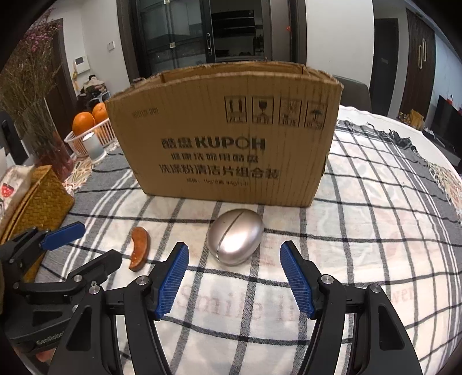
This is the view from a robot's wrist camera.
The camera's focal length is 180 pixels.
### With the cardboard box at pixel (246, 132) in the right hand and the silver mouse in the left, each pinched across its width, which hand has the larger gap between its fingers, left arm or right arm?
right arm

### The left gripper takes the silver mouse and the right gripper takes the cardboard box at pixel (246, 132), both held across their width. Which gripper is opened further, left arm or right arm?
right arm

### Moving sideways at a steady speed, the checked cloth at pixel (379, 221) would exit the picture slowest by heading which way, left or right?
left

